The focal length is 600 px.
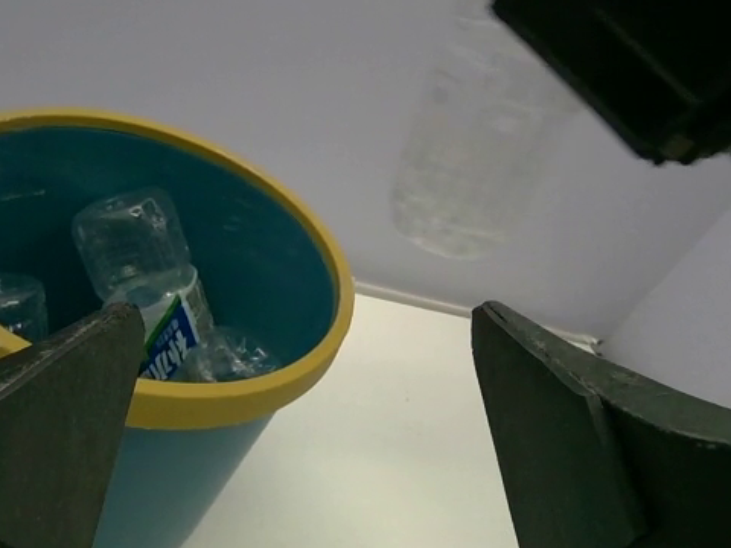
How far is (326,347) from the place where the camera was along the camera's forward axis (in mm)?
324

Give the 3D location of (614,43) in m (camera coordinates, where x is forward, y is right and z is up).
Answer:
(0.202, 0.084, 0.078)

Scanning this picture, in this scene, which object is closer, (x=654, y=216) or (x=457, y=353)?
(x=457, y=353)

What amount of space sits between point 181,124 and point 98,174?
0.325 m

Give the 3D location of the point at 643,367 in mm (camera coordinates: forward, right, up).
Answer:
(1082, 488, -164)

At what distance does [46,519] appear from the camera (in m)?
0.100

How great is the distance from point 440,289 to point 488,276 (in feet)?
0.265

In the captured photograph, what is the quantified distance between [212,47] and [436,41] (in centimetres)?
26.7

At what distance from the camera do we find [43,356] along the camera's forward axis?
102 millimetres

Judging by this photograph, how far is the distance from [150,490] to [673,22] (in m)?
0.301

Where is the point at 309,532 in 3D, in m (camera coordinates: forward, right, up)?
(0.542, -0.051, -0.231)

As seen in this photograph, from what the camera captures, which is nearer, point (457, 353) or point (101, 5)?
point (101, 5)

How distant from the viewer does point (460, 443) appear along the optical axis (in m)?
0.729

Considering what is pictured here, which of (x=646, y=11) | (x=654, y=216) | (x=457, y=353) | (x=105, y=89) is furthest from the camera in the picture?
(x=654, y=216)

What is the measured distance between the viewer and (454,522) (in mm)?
629

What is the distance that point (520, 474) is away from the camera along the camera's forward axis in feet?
0.387

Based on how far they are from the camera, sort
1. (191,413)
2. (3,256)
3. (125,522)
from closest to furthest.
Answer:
(191,413) → (125,522) → (3,256)

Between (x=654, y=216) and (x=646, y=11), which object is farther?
(x=654, y=216)

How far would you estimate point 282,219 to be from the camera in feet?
1.396

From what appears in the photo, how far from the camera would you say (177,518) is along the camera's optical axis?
34.5 cm

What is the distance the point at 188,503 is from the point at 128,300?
0.485 ft

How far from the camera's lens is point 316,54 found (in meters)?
0.690

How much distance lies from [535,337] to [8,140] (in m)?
0.349
